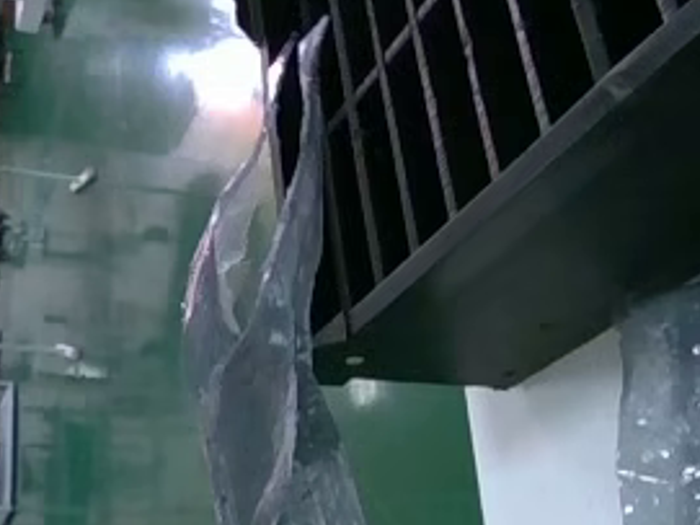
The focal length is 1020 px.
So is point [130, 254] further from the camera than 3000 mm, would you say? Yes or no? Yes
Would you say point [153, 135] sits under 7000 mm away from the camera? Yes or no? Yes
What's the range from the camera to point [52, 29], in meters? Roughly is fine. Approximately 6.24 m
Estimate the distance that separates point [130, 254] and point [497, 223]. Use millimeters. Approximately 3992 mm
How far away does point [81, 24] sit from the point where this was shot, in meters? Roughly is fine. Approximately 5.59 m
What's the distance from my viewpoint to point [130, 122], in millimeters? Approximately 4501 mm
